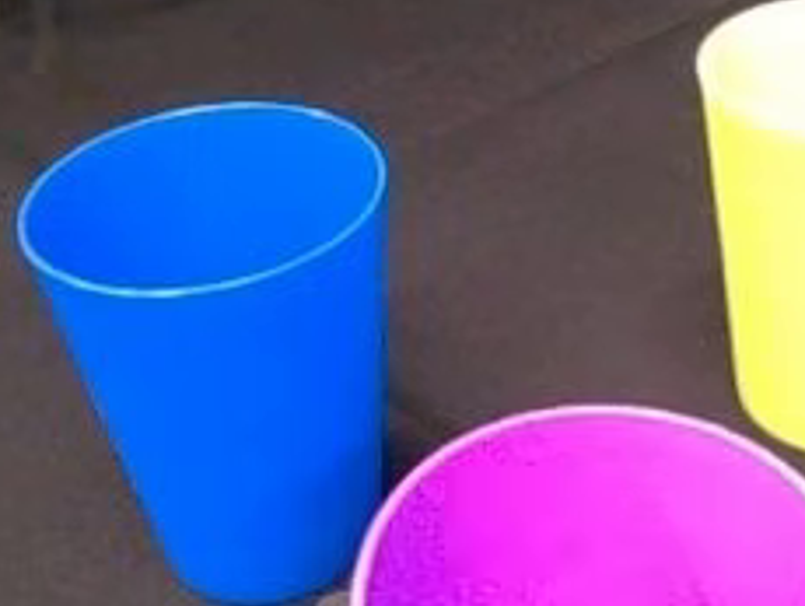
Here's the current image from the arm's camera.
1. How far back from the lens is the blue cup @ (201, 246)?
27.5 centimeters.
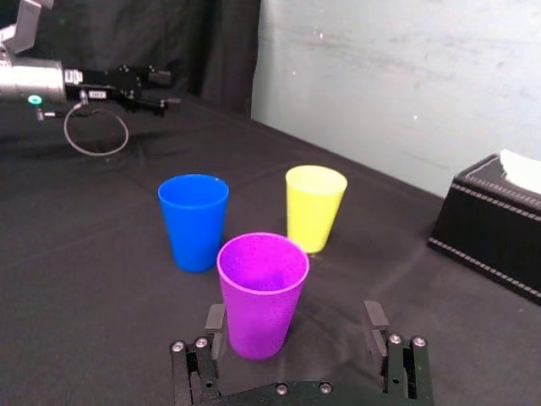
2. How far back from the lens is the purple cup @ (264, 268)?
26.8 centimeters.
